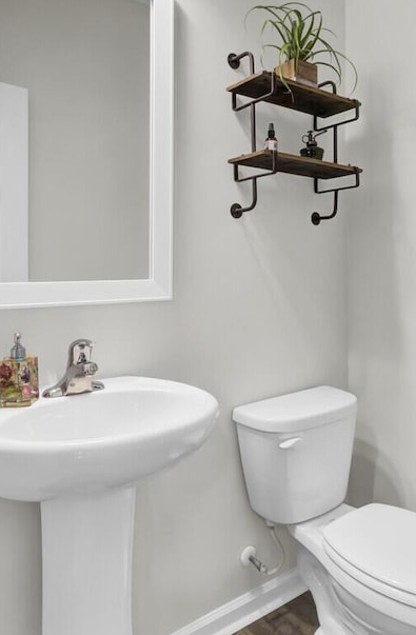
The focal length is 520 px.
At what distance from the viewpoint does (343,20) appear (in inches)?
76.1

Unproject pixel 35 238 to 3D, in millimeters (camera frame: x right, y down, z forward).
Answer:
(-412, -190, 1259)

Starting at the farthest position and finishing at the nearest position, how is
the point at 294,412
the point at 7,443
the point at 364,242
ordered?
1. the point at 364,242
2. the point at 294,412
3. the point at 7,443

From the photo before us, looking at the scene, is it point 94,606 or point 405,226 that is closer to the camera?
point 94,606

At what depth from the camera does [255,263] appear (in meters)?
1.69

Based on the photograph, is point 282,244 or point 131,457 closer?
point 131,457

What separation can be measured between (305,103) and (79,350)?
1.07 m

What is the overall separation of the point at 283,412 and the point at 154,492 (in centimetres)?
44

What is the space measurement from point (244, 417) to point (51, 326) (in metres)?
0.66

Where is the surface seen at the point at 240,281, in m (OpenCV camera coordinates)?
(0.10, -0.11, 1.66)

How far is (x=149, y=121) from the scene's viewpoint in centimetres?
142

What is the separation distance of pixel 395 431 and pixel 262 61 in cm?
134

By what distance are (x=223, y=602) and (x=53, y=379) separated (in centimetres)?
95

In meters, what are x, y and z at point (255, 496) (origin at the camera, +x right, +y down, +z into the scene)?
(0.15, 0.56, 1.66)

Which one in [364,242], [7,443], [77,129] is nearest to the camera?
[7,443]

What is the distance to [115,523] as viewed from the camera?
1104 millimetres

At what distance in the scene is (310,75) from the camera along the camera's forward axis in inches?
61.4

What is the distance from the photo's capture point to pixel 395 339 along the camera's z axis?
1.84m

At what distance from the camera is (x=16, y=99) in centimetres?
122

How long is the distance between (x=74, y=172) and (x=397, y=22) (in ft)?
4.13

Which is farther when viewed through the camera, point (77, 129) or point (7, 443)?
point (77, 129)

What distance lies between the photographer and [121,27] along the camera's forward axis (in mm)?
1367

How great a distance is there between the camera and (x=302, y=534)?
5.30ft
